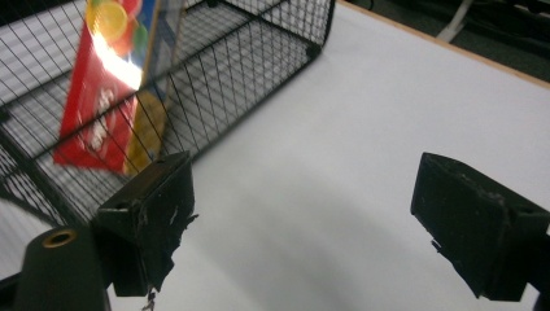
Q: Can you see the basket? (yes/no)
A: Yes
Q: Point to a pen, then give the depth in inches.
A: Not in the image
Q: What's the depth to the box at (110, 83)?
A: 7.9 inches
